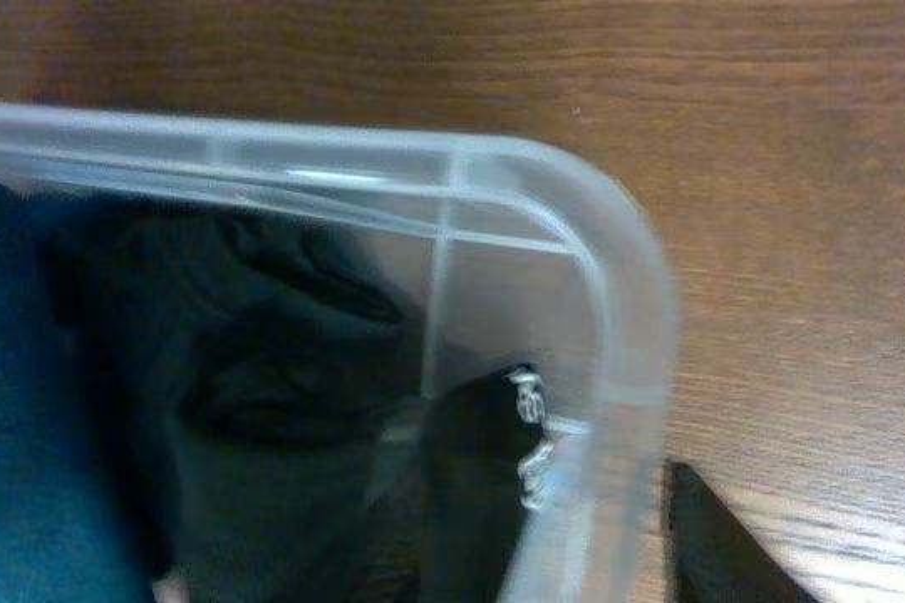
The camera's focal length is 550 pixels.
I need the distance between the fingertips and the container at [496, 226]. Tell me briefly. roughly 13.9 centimetres
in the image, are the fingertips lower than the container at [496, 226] yes
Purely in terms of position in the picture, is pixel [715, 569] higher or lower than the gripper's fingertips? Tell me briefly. In the picture, pixel [715, 569] appears lower than the gripper's fingertips.
